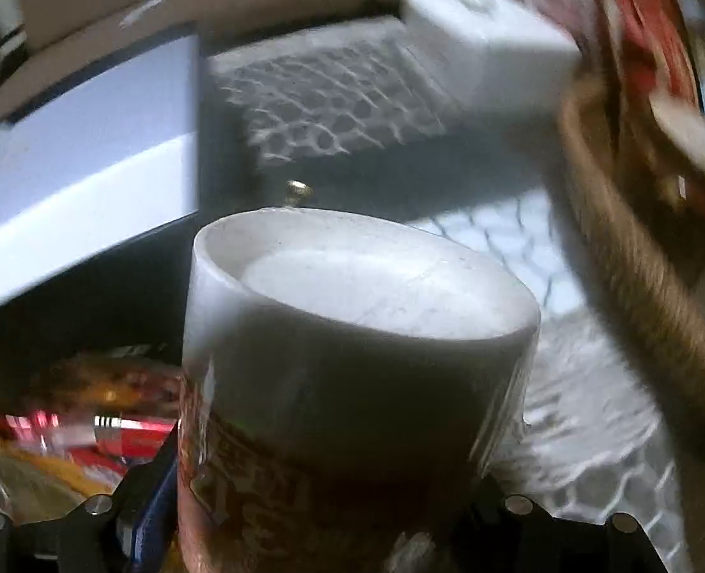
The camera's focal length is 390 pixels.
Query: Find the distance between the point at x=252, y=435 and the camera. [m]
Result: 0.058 m.
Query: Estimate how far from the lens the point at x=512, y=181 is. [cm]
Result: 26.8 cm.
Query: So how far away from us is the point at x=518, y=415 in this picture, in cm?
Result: 17.9 cm.
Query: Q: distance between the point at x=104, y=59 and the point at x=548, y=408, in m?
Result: 0.422 m.
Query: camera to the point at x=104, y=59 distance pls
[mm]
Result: 256 mm.
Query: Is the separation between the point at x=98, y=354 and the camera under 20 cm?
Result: Yep.
